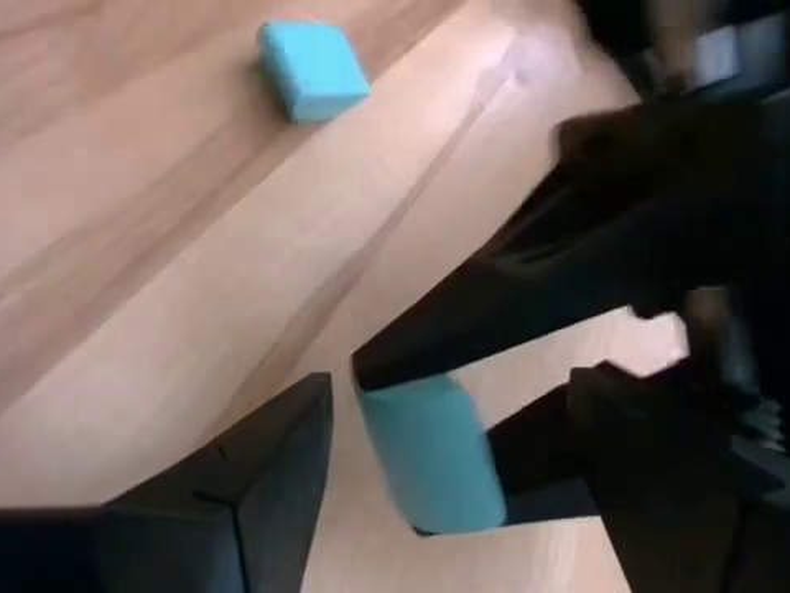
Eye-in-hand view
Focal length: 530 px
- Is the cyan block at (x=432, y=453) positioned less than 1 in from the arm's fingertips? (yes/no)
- Yes
